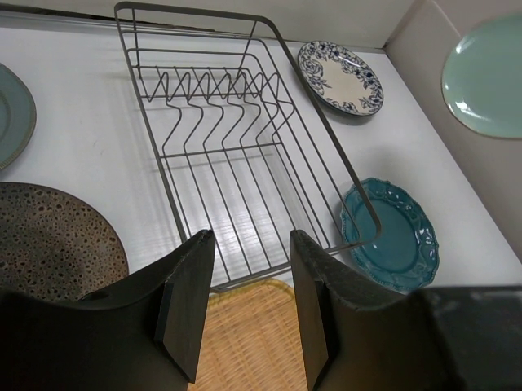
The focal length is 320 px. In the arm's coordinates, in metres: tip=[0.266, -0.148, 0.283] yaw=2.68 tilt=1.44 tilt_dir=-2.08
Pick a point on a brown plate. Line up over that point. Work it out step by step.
Brown plate: pixel (49, 244)
Going straight down, the gripper lands at: (174, 327)
Offset right in the image ≈ -0.149 m
Offset up in the image ≈ 0.078 m
Image right, in the arm's axes = (cos(yaw), sin(yaw)) = (cos(2.68), sin(2.68)) = (-0.895, 0.445)
Image up, in the arm's axes = (-sin(yaw), cos(yaw)) = (-0.445, -0.895)
Move = offset right × image right + offset up × image up = -0.149 × (-0.895, 0.445) + 0.078 × (-0.445, -0.895) = (0.099, -0.136) m
Target = tip + move = (0.266, -0.148) + (0.099, -0.136) = (0.365, -0.284) m
Distance to move = √(0.099² + (-0.136)²) = 0.168 m
Lined up before moving (within 0.02 m)? 0.168 ≥ 0.02, so no
